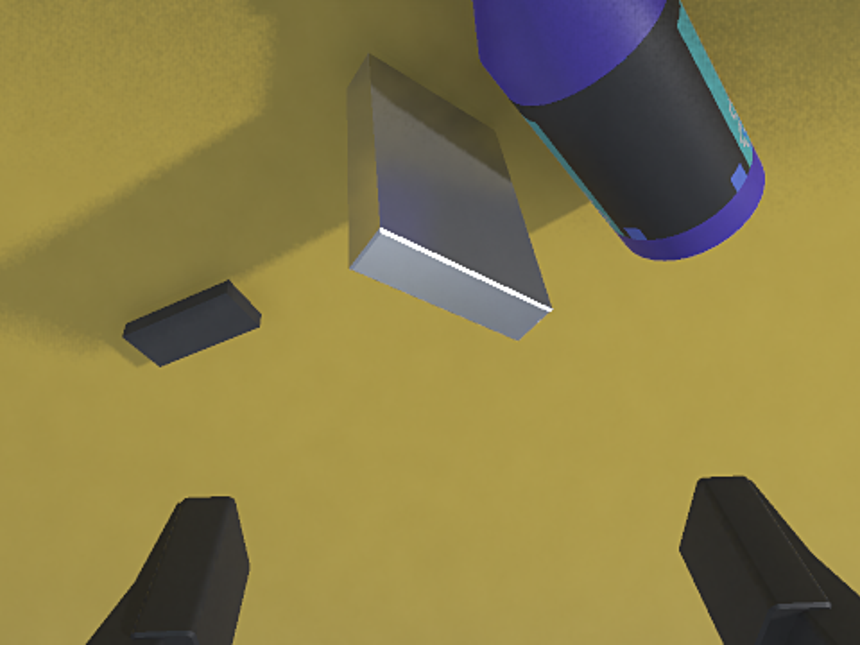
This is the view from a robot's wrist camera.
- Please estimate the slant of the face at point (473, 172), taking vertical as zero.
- 0 degrees
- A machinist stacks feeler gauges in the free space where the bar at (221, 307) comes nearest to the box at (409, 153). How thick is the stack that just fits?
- 11.7 cm
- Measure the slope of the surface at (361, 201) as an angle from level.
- 90 degrees
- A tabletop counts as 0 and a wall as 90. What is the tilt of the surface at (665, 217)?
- 17 degrees
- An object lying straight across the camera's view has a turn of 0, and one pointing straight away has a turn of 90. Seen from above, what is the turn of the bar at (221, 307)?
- 24 degrees
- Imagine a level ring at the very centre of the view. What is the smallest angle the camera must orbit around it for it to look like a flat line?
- 43 degrees
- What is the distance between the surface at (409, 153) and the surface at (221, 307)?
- 15.4 cm
